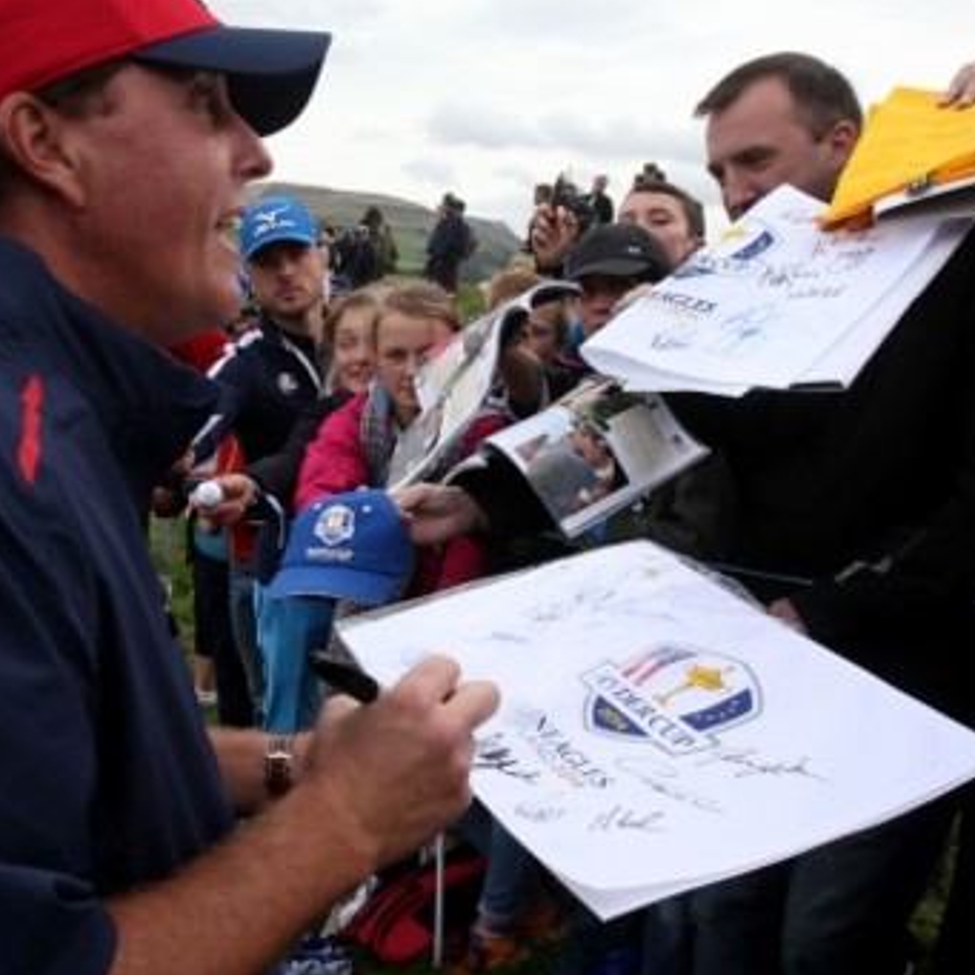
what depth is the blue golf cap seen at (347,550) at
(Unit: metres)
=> Looks like 1.67 metres.
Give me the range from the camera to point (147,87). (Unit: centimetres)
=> That's 96 centimetres.
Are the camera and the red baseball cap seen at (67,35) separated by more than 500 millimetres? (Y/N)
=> Y
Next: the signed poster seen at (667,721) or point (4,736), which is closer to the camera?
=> Point (4,736), by the look of it.
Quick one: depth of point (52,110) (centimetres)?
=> About 94 centimetres.
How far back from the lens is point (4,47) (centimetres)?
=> It's 93 centimetres away.
